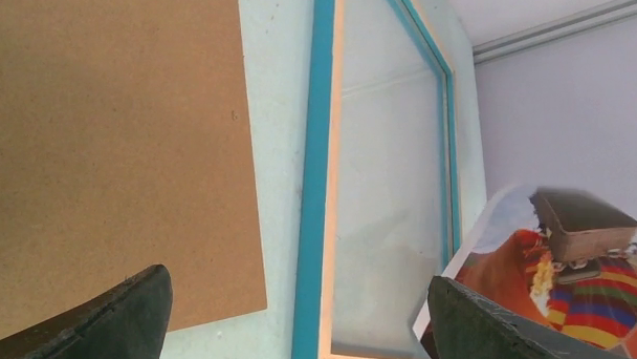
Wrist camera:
Measured along the approach axis, the fingertips are short of the brown backing board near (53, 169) by 0.050 m.
To center on the brown backing board, the arm must translate left.
